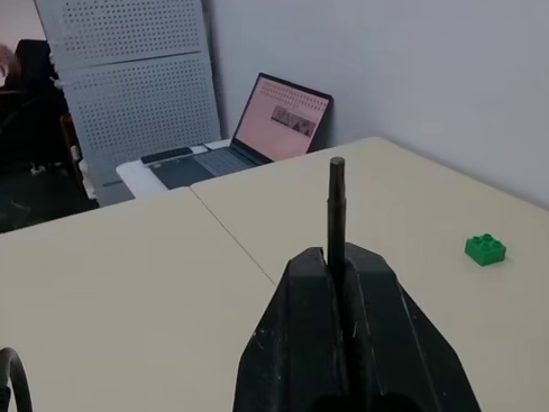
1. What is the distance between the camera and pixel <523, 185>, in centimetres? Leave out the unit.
66.7
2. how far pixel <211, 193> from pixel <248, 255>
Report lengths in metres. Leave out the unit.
0.199
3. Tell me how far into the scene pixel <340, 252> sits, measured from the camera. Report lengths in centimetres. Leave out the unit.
8.7
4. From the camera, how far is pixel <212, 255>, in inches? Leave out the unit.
22.9
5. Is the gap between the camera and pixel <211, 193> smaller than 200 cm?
yes
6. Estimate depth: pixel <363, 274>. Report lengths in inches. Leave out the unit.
3.1
